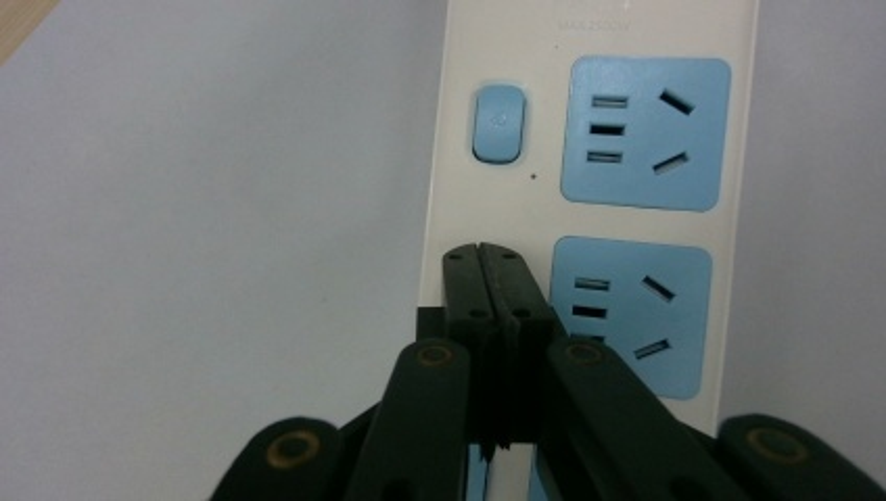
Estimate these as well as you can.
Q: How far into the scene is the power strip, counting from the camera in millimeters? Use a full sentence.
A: The depth of the power strip is 105 millimetres.
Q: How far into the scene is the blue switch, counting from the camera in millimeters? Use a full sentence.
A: The depth of the blue switch is 108 millimetres.
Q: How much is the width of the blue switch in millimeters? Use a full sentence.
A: The breadth of the blue switch is about 11 millimetres.
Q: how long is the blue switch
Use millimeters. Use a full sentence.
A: The maximum extent of the blue switch is roughly 19 millimetres.
